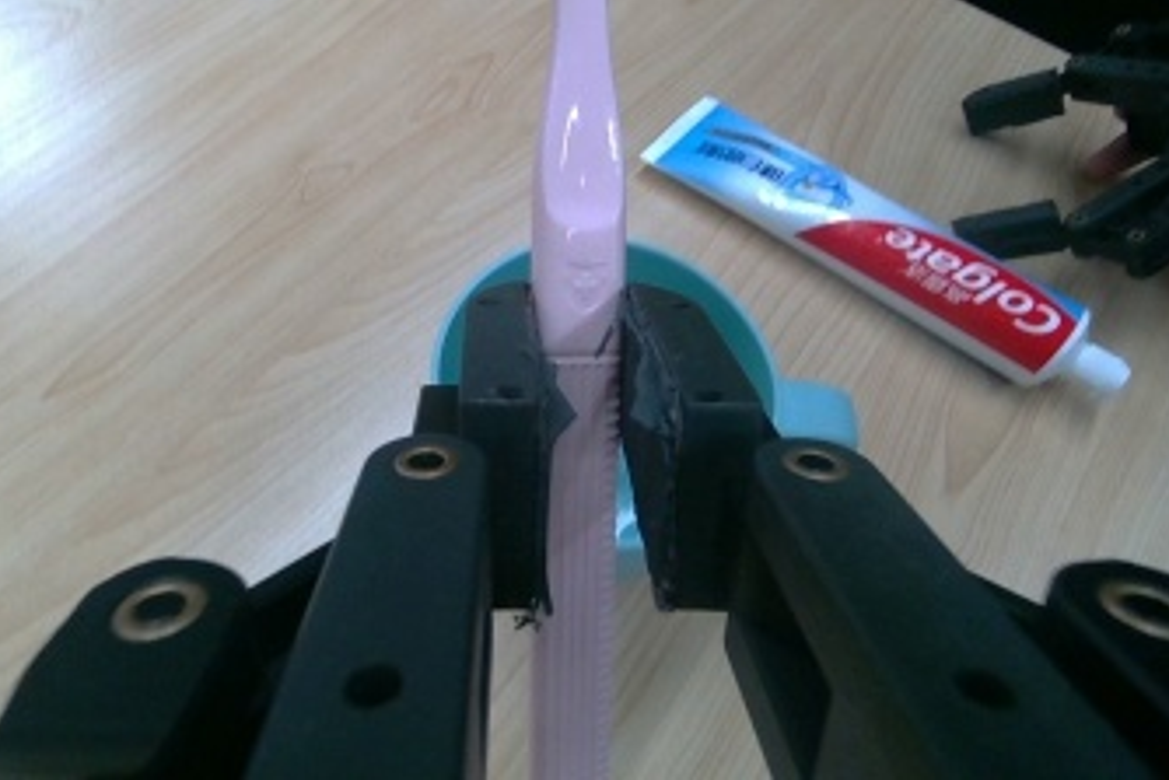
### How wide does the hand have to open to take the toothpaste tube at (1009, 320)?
Something like 0.037 metres.

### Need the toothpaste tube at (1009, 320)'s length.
I'd put the toothpaste tube at (1009, 320) at 0.214 metres.

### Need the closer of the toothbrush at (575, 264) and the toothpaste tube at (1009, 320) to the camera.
The toothbrush is closer.

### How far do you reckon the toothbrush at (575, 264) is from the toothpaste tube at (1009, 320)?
About 0.267 metres.

